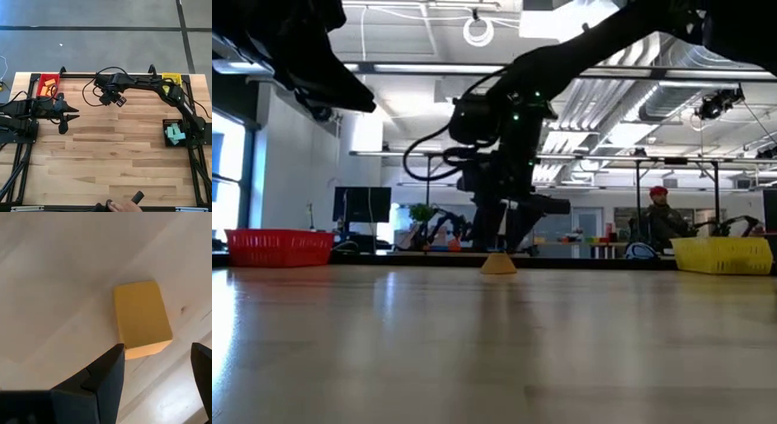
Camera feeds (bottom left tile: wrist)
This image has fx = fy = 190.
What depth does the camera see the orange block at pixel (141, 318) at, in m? 0.117
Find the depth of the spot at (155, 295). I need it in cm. 12.2
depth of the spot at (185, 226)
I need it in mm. 115
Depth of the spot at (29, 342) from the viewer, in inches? 5.3
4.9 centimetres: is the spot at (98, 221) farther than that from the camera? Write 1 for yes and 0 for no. 1
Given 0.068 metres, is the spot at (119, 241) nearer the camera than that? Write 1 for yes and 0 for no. 0
